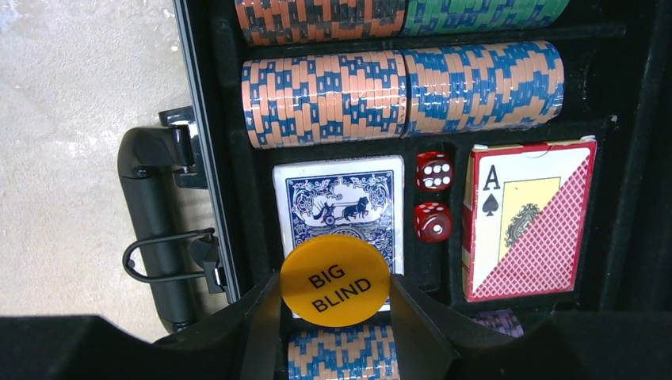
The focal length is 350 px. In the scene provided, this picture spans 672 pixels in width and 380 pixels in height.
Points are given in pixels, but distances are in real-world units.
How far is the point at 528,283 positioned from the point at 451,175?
0.083 m

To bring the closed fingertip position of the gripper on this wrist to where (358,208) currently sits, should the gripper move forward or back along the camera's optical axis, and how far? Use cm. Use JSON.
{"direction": "forward", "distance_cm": 3.4}

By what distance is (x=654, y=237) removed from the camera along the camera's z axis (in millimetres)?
168

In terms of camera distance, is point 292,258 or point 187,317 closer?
point 292,258

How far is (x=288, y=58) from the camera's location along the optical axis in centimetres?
14.9

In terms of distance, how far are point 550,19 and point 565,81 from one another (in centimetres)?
4.7

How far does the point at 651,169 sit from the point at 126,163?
25.7cm

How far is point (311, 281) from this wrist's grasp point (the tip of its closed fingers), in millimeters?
11

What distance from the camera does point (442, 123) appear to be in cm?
15.3

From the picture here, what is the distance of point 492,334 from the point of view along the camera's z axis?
75 mm

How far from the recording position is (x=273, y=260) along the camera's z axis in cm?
17.8

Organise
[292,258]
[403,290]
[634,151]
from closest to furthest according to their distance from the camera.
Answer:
[403,290], [292,258], [634,151]

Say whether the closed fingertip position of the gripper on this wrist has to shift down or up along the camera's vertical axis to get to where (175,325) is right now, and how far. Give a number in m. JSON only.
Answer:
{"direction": "down", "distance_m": 0.042}

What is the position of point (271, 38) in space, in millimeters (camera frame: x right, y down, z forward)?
(-29, -65, 143)

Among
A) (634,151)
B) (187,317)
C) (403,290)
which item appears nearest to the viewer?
(403,290)

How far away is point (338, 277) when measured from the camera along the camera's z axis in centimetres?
14.6

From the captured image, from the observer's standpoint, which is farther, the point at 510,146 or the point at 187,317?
the point at 187,317

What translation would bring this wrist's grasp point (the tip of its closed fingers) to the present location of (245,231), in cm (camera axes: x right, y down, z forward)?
(-4.4, -1.8, 1.8)

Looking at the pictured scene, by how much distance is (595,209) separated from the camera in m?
0.188

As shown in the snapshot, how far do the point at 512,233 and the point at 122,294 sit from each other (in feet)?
0.784

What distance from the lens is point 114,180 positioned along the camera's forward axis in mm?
194

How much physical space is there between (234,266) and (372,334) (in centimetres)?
9.2

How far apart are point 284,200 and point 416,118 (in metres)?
0.076

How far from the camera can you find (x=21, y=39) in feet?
0.556

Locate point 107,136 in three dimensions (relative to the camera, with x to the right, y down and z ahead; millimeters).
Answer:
(-128, -32, 186)

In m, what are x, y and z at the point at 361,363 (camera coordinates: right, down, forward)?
(0.011, 0.094, 0.190)

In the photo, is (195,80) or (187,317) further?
(187,317)
